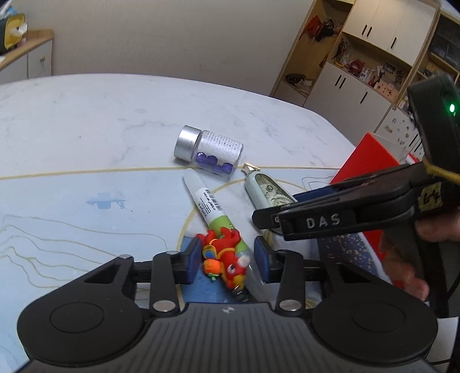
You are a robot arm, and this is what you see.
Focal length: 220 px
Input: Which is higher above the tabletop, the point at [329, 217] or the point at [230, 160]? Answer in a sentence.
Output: The one that's higher is the point at [329, 217].
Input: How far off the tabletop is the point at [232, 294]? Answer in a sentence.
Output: Relative to the tabletop, the height of the point at [232, 294] is 0 millimetres.
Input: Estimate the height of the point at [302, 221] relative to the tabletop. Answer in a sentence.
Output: Measured up from the tabletop, the point at [302, 221] is at 70 millimetres.
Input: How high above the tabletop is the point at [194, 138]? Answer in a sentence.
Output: Relative to the tabletop, the height of the point at [194, 138] is 35 millimetres.
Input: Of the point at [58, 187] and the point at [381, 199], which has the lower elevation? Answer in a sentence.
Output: Of the point at [58, 187] and the point at [381, 199], the point at [58, 187] is lower.
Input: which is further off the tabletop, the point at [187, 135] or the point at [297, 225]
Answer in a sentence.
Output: The one that's higher is the point at [297, 225].
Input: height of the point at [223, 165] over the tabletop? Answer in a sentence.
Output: Measured up from the tabletop, the point at [223, 165] is at 19 millimetres.
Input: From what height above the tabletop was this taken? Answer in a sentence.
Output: The camera is 152 millimetres above the tabletop.
